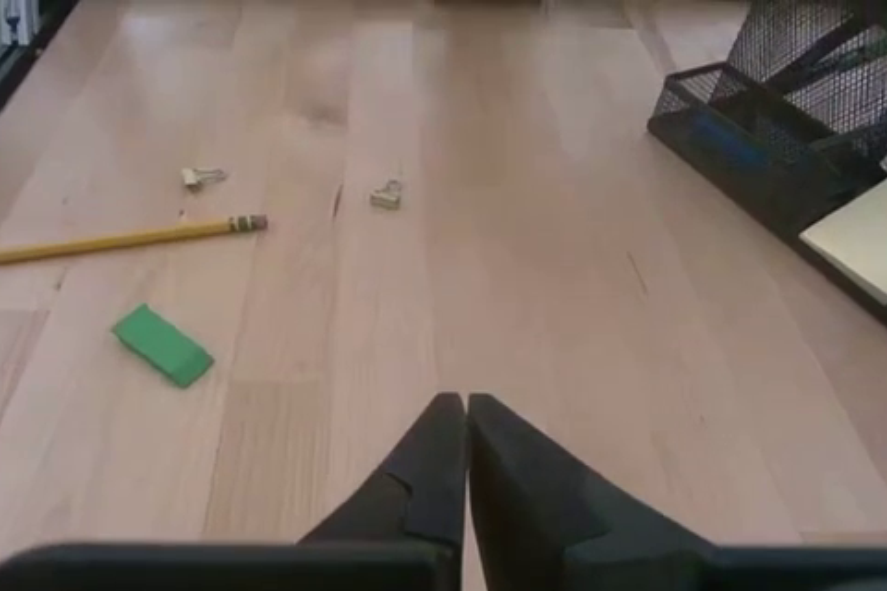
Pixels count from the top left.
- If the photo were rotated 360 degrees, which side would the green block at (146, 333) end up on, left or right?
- left
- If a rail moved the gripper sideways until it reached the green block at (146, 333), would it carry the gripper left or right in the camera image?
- left
